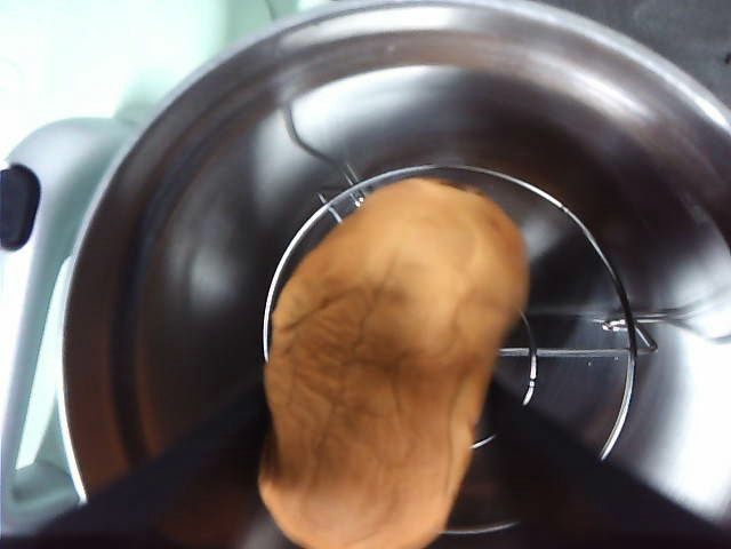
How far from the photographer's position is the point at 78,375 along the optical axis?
129mm

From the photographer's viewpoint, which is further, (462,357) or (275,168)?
(275,168)

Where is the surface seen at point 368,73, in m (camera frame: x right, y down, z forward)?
(-0.002, -0.052, 0.134)

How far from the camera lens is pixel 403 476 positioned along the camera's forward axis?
94mm

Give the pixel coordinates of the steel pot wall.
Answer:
(171,286)

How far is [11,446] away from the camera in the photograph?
0.165m

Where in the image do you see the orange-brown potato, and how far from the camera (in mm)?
(388, 367), 97 mm

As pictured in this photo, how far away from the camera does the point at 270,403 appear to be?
0.336ft

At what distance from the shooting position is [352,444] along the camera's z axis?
0.317ft

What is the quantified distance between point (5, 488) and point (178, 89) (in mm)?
144

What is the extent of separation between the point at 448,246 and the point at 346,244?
0.020 meters

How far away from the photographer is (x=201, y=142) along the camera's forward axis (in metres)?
0.136

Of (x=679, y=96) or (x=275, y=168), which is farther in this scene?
(x=275, y=168)

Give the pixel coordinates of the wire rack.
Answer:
(571,355)

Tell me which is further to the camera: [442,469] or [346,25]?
[346,25]

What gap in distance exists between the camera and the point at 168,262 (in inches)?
5.94

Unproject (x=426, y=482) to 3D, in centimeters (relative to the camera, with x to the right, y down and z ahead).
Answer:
(0.9, 3.8, 9.4)

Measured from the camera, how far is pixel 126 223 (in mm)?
135

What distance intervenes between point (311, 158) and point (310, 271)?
6.1 cm

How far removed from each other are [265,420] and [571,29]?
10.3 cm
